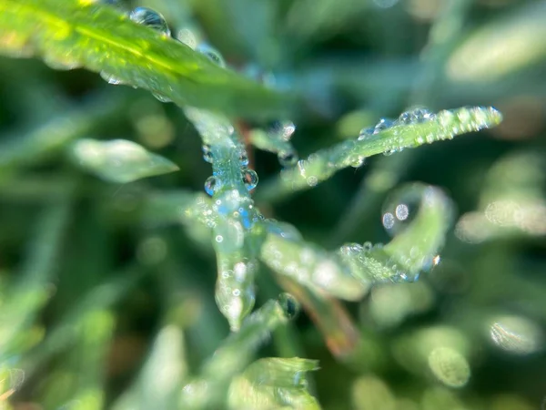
How far is the thin grass leaf at (x=380, y=143) from me, looking through this camera?
1.8 in
Camera-to-reflective water bead at (x=402, y=208) range?
2.3 in
